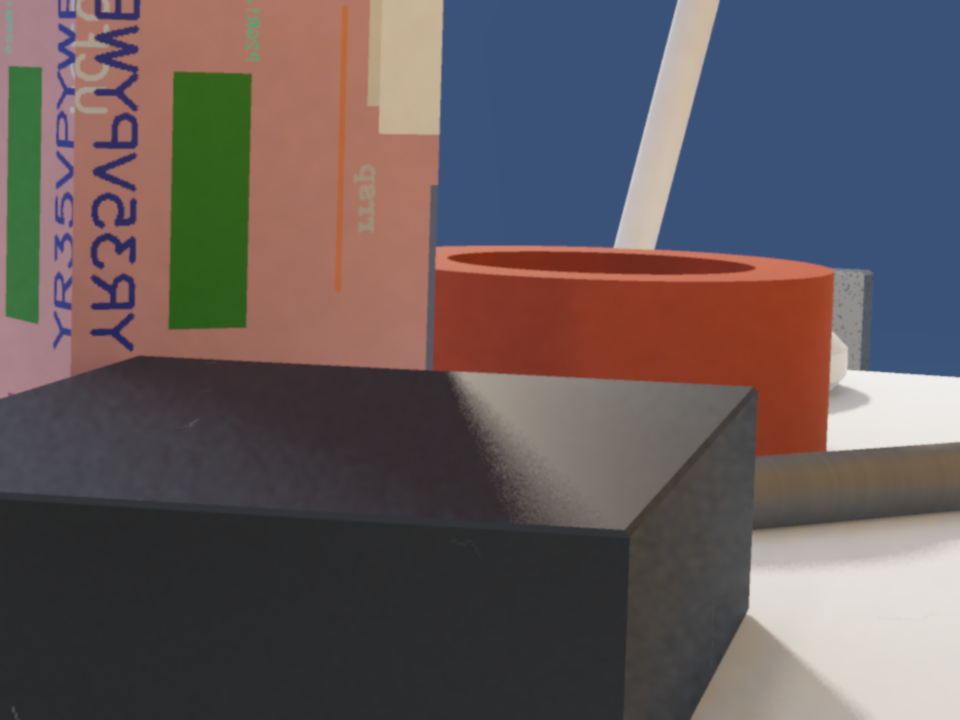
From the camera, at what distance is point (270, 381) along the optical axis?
0.486 meters

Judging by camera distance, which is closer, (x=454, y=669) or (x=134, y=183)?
(x=454, y=669)

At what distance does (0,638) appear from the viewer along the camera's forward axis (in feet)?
1.172

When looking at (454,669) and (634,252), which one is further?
(634,252)

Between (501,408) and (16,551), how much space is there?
0.120m

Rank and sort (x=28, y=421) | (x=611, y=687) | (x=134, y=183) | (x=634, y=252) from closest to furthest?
(x=611, y=687)
(x=28, y=421)
(x=134, y=183)
(x=634, y=252)

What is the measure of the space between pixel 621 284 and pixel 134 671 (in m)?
0.301

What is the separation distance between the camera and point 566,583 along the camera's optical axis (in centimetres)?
34.3

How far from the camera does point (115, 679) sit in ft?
1.164

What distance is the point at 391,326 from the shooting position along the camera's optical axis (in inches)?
21.72

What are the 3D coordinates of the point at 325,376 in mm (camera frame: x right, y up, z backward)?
(-27, -3, -496)

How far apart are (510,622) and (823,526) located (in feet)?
0.882

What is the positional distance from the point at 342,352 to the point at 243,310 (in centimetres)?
2.3

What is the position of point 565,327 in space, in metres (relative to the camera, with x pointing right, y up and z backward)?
(0.019, 0.007, -0.643)

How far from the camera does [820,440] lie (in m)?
0.682

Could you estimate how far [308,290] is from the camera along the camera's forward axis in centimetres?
54.1

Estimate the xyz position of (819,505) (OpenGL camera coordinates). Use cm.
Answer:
(7.1, -3.1, -59.8)

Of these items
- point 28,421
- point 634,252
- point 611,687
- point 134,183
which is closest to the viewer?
point 611,687

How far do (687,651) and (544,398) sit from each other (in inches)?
2.98

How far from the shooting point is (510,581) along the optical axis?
1.129ft

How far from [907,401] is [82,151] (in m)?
0.385

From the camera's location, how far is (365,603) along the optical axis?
348 millimetres

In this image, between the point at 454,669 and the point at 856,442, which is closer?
the point at 454,669
